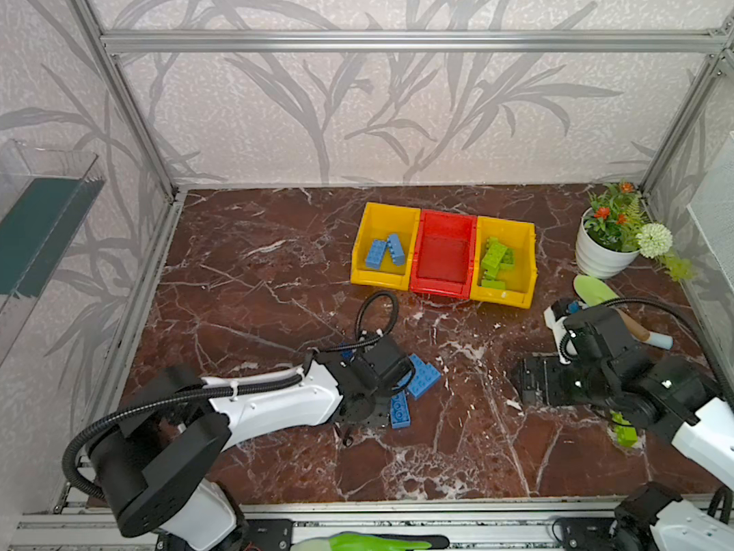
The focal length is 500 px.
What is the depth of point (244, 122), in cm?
113.0
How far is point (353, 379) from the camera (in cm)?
64.1
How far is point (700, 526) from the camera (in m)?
0.600
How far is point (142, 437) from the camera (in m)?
0.458
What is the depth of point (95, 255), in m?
0.984
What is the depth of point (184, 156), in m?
1.194
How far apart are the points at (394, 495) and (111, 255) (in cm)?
72.7
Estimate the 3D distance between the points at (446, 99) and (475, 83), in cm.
7.1
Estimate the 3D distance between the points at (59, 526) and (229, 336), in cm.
38.1
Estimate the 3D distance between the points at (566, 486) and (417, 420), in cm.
25.8
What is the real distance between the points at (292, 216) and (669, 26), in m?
0.871
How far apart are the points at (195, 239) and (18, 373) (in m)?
0.433
